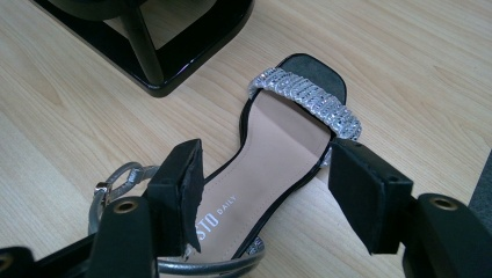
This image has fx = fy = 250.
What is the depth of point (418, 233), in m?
0.06
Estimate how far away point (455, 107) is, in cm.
25.1
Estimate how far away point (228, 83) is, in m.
0.25
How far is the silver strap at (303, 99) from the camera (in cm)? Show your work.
Actual span ≈ 9.3 cm
Edges: (255, 78), (360, 124)
Span in pixels = √((360 - 255)² + (124 - 78)²) = 115 px
Depth = focal length × actual span / span in pixels = 250 × 9.3 / 115 = 20.2 cm
